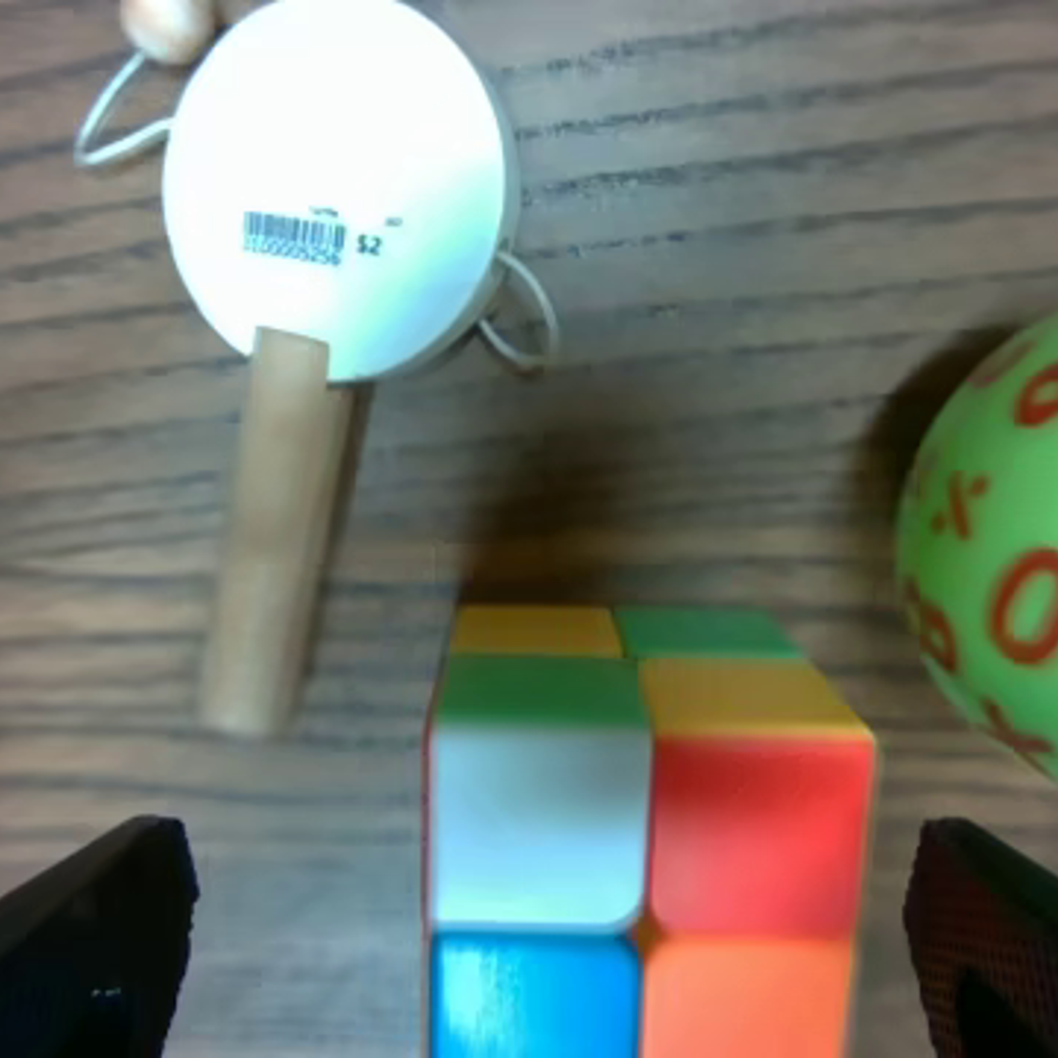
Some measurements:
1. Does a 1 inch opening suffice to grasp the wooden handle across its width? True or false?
true
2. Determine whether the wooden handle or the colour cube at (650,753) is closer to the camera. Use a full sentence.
Checking the wooden handle against the colour cube at (650,753), the one with less depth is the colour cube.
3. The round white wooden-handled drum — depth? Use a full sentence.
From the lens, the round white wooden-handled drum is about 4.9 inches away.
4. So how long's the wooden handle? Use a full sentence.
From one end to the other, the wooden handle is roughly 2.3 inches.
